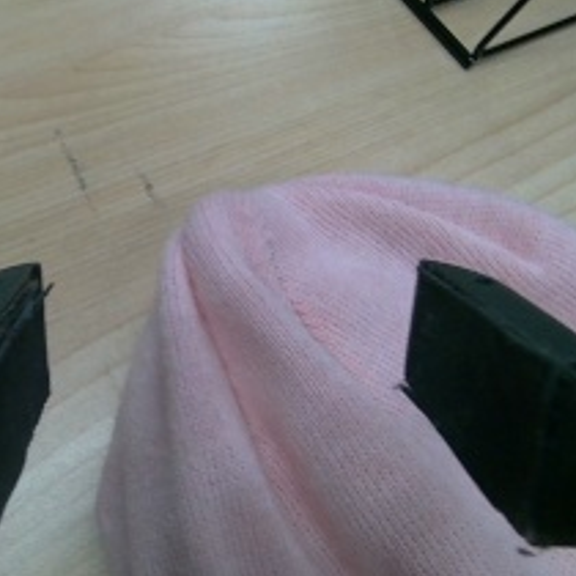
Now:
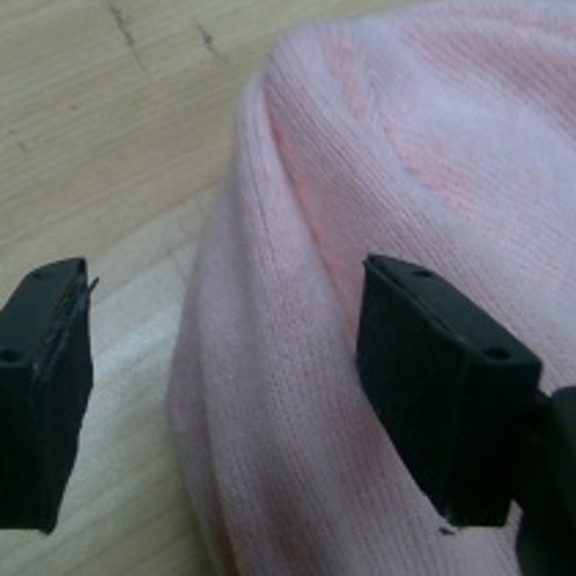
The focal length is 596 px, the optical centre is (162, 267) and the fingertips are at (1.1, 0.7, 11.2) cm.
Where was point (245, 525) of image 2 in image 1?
out of view
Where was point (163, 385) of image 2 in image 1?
[94, 490]
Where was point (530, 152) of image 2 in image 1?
[395, 299]
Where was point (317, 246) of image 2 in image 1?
[226, 372]
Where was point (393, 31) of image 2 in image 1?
[288, 198]
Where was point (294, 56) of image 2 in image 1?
[205, 220]
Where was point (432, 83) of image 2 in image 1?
[319, 240]
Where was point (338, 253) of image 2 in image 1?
[243, 379]
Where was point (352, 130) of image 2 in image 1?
[249, 282]
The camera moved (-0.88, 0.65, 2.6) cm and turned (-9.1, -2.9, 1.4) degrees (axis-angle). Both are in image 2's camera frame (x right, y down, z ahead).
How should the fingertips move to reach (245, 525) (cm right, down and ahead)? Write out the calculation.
Match in image 1: out of view, so can't triangulate
Depth by eye ≈ 12.0 cm
Right of the camera = (x - centre x) * depth / focal length = (245 - 162) * 12.0 / 596 = 1.7 cm
Down from the camera = (y - centre y) * depth / focal length = (525 - 267) * 12.0 / 596 = 5.2 cm
From the fingertips = (right, down, depth) - fingertips = (1.7, 5.2, 12.0) - (1.1, 0.7, 11.2) = (0.6, 4.5, 0.8) cm
Between the fingers? no
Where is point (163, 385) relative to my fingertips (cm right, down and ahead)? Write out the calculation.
Match in image 1: (94, 490)
Lens distortion: small
Corrected for the turn = (94, 490) rotated by (9.1, 2.9, -1.4) degrees = (131, 388)
Shift in x = 131 - 163 = -32 px
Pixels from centre = 131 - 162 = -31 px
Depth = (focal length * move right - pixels from centre * move ahead) / shift = (596 * (-0.88) - (-31) * 2.6) / (-32) = (-524.48 - (-80.6)) / (-32) = -443.88 / (-32) = 13.9 cm
Right of the camera = (x - centre x) * depth / focal length = (163 - 162) * 13.9 / 596 = 0.0 cm
Down from the camera = (y - centre y) * depth / focal length = (385 - 267) * 13.9 / 596 = 2.8 cm
From the fingertips = (right, down, depth) - fingertips = (0.0, 2.8, 13.9) - (1.1, 0.7, 11.2) = (-1.1, 2.1, 2.7) cm
Between the fingers? no
